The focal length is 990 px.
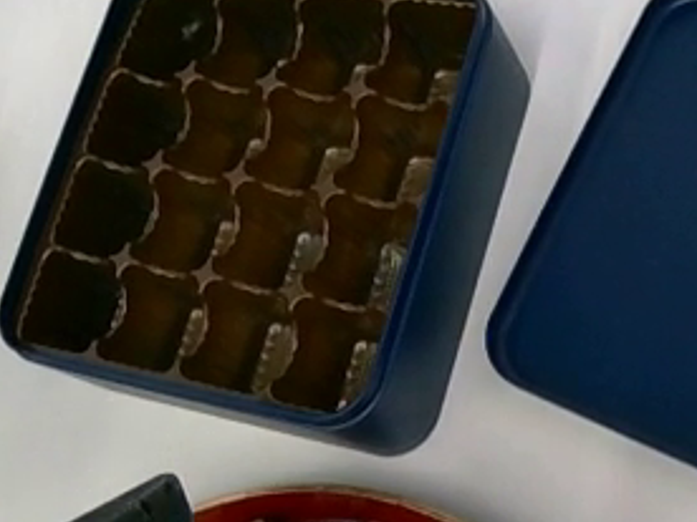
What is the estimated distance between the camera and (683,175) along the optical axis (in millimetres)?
387

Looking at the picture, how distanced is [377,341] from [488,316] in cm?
4.8

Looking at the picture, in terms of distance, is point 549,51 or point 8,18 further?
point 8,18

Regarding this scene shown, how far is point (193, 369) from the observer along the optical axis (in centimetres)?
40.5

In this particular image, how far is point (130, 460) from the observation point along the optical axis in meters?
0.455

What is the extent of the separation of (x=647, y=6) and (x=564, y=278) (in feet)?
0.391

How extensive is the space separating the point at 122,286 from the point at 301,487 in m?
0.117

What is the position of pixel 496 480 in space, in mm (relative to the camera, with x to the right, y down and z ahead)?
(57, 85, 374)

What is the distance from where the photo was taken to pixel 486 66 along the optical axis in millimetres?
388

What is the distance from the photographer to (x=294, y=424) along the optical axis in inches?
14.29

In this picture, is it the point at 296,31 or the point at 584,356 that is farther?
the point at 296,31

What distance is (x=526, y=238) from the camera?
1.335 ft

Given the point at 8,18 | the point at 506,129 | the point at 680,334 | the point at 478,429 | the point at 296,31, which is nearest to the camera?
the point at 680,334

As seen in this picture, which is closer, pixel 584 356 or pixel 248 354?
pixel 584 356

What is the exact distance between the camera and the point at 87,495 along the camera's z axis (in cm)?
45.9

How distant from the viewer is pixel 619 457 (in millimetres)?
356

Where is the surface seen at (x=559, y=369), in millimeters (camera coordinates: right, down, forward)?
(82, 42, 379)

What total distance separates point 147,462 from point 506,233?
0.620ft

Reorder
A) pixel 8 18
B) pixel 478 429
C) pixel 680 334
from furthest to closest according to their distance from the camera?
pixel 8 18, pixel 478 429, pixel 680 334

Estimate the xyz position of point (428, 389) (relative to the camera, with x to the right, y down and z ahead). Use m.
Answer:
(0.031, 0.050, 0.383)

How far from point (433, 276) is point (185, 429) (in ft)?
0.480

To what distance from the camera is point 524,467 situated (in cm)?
37.1

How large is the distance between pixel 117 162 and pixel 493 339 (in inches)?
7.50
